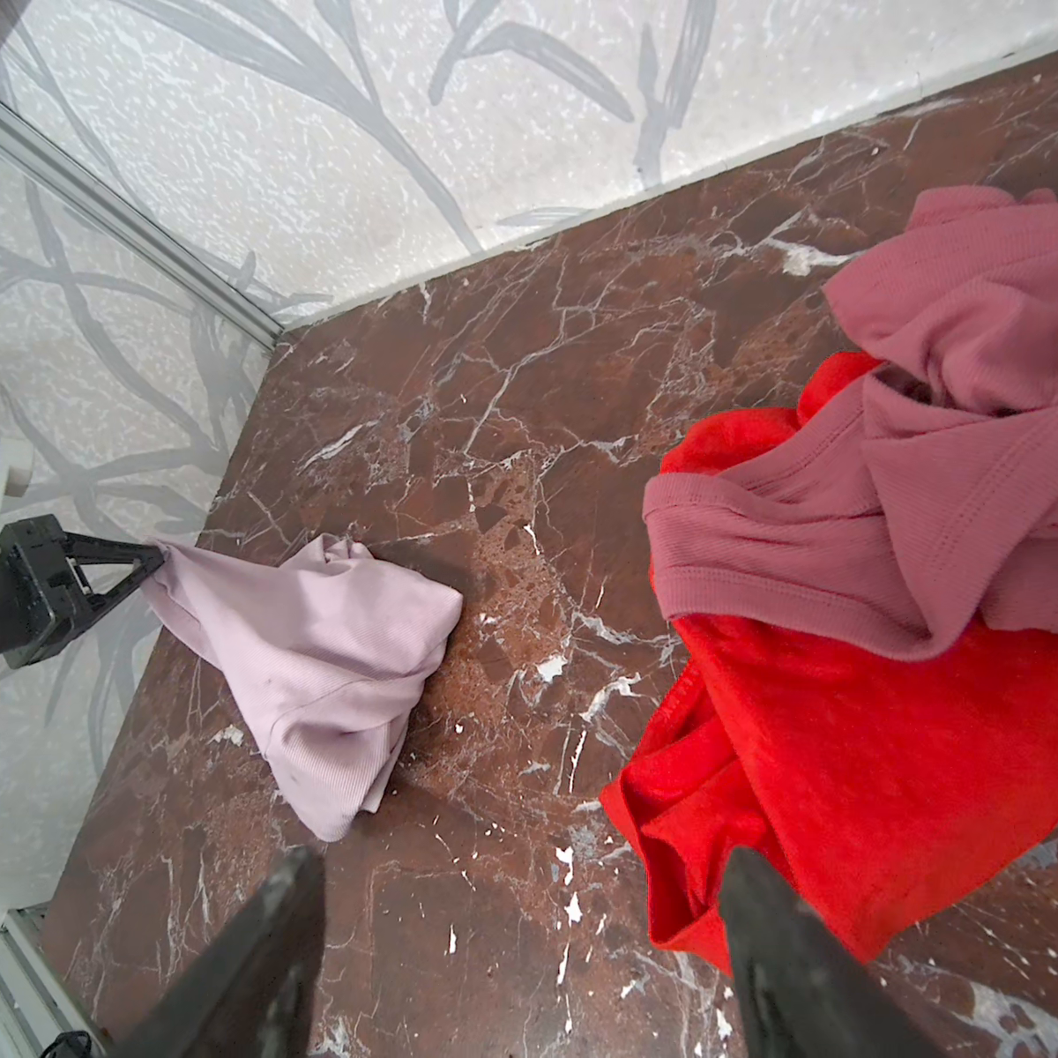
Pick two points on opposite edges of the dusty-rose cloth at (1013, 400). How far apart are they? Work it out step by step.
Physical span ≈ 16.4 cm
Edges: (1013, 199), (1013, 629)
Apparent span = 629 − 199 = 430 px
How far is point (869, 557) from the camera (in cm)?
24.0
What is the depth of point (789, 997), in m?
0.07
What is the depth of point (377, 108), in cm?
53.0
